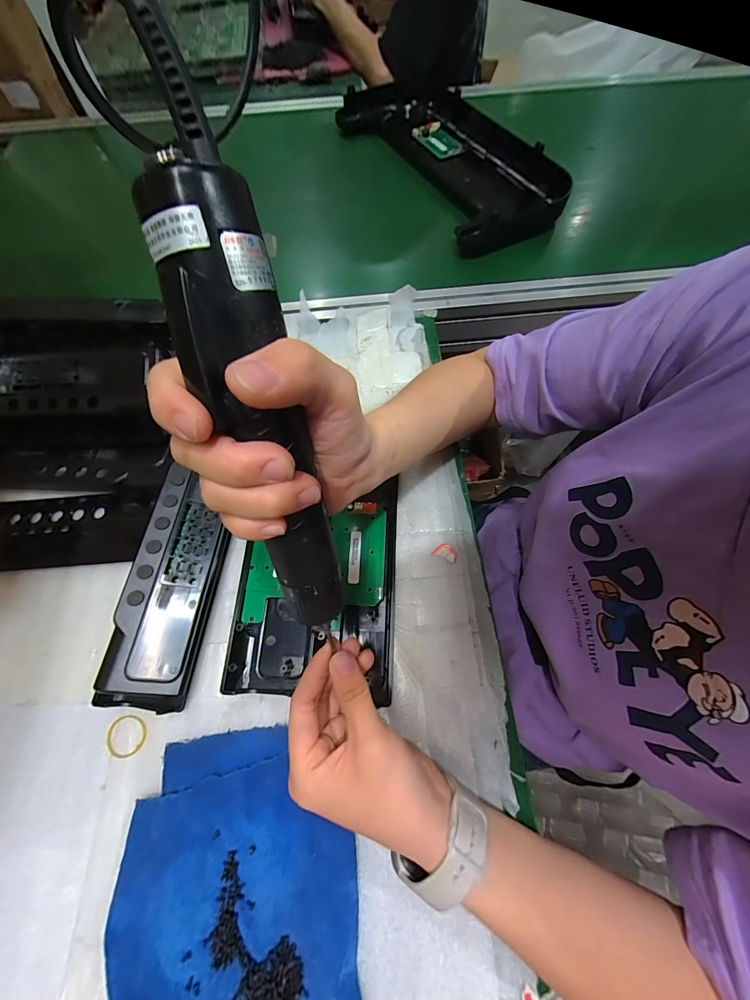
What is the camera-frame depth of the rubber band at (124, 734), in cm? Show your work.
Edges: (126, 713), (126, 759)
Actual size parallel to the image plane ≈ 3.7 cm
Size in pixels = 759 - 713 = 46 px
Focal length ≈ 340 px
Depth = focal length · actual size / size in pixels = 340 · 3.7 / 46 = 27.3 cm
